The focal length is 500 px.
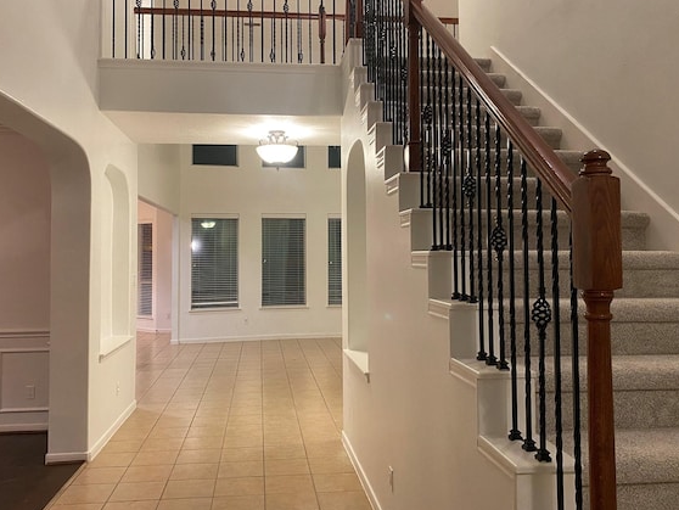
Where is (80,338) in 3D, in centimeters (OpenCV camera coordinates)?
(-205, 66, 389)

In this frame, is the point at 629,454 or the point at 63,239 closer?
the point at 629,454

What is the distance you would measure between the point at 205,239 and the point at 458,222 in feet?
27.7

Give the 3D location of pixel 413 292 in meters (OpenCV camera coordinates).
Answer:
(0.34, 0.18, 2.34)

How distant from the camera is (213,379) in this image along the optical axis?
673 cm

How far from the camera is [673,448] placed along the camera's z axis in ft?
5.21

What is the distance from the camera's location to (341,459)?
4.00 metres

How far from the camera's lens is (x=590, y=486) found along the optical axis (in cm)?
114

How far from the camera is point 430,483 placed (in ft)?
7.02

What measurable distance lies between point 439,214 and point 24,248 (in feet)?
13.9

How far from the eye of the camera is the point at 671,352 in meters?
2.07

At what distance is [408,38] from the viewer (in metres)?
2.59

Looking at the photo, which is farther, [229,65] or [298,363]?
[298,363]

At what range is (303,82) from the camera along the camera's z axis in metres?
4.27

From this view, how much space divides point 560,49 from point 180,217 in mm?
7919

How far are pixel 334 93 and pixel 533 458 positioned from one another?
357 centimetres

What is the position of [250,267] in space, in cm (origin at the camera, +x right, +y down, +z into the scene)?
(-184, 25, 1014)

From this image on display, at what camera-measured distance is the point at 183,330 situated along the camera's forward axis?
31.5 ft

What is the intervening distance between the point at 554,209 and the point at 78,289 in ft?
12.1

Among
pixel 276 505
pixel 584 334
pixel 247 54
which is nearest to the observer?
pixel 584 334

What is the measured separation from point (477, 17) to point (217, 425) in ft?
15.1

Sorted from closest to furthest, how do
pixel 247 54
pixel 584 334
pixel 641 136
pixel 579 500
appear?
pixel 579 500
pixel 584 334
pixel 641 136
pixel 247 54

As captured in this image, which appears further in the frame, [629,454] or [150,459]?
[150,459]
